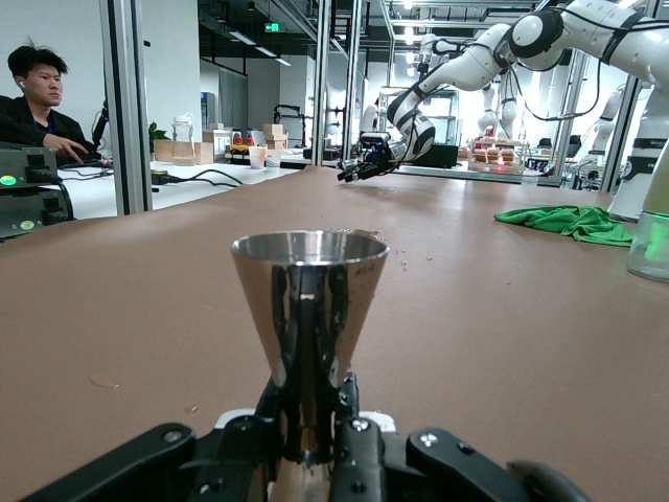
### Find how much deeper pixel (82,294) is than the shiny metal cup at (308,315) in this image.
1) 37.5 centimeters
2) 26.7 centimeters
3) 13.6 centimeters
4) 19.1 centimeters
2

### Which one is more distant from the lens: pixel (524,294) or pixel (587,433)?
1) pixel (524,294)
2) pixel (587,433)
1

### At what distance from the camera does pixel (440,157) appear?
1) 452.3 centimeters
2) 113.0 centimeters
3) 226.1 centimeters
3

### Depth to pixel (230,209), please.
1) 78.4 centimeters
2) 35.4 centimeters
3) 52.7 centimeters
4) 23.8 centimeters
1

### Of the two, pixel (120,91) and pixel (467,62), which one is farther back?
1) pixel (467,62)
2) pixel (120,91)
1

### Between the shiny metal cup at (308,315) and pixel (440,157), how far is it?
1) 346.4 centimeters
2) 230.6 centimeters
2

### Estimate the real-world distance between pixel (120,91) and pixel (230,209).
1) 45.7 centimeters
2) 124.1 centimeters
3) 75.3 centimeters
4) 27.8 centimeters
4

